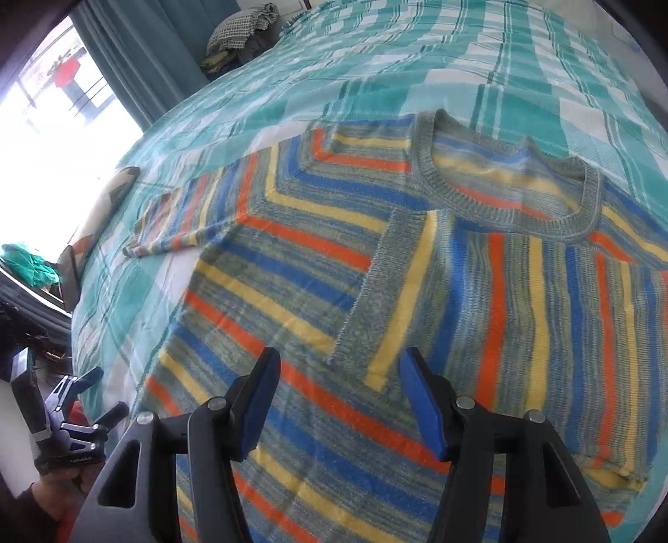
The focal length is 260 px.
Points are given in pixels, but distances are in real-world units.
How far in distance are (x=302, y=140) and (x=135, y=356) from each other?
275mm

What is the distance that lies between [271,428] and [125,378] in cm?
18.7

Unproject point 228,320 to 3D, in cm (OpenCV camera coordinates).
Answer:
(-7.5, 2.3, 16.4)

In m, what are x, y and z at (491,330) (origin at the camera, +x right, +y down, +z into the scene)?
(0.076, 0.021, 0.109)

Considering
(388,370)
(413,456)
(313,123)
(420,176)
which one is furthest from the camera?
(313,123)

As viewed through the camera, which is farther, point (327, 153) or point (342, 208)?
point (327, 153)

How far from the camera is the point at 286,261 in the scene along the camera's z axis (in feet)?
0.560

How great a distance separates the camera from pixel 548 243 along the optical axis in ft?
0.370

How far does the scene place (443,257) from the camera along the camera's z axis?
0.441 ft

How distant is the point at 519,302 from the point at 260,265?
0.166 meters

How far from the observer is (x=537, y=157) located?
0.127 m

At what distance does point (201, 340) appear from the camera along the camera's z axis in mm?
164

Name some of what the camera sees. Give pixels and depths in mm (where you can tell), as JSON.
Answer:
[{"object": "striped sweater", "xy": [417, 292], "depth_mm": 132}, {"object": "bright window", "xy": [54, 100]}, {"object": "ribbed round neckline", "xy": [505, 200], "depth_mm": 134}]

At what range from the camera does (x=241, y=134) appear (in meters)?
0.297

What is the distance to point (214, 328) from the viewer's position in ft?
0.541

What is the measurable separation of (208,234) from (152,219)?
6.87 inches

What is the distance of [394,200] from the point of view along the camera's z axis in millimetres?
165

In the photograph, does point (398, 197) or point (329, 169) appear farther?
point (329, 169)
